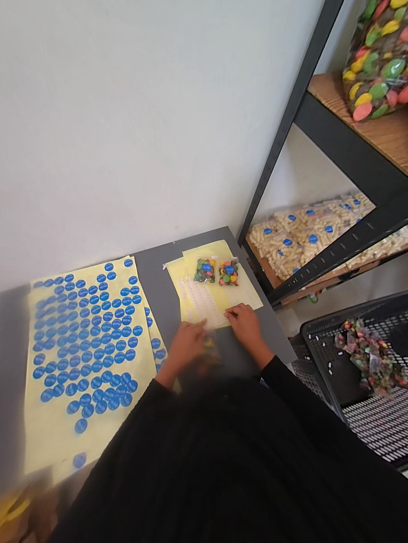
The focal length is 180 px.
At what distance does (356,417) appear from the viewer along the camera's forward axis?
68.7 cm

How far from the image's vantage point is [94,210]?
16.83 inches

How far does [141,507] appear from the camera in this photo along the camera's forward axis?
13.18 inches

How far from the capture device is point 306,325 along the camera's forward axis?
0.62 m

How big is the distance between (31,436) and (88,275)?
15.85 inches

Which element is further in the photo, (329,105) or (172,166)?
(172,166)

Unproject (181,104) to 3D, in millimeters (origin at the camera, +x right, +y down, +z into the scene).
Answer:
(-40, -291, 319)

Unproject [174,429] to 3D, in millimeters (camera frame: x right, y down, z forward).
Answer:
(-64, 345, 400)

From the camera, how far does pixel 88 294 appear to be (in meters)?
0.56

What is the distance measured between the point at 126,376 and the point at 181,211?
478 millimetres

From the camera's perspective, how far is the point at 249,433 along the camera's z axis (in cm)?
39.0

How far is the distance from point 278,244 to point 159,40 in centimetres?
53.1

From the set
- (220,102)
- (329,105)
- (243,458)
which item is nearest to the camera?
(329,105)

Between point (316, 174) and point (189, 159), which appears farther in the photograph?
point (316, 174)

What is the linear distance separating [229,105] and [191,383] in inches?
23.63

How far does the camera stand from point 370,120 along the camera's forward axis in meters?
0.27

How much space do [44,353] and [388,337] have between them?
129.0 cm

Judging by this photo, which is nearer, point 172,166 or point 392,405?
point 172,166

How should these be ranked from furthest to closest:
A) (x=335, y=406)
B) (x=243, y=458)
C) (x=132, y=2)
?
(x=335, y=406) > (x=243, y=458) > (x=132, y=2)

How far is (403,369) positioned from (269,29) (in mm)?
1183

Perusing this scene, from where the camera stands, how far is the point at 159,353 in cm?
51.0

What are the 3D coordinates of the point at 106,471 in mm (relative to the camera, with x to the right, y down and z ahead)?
(-182, 371, 339)

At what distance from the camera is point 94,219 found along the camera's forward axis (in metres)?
0.45
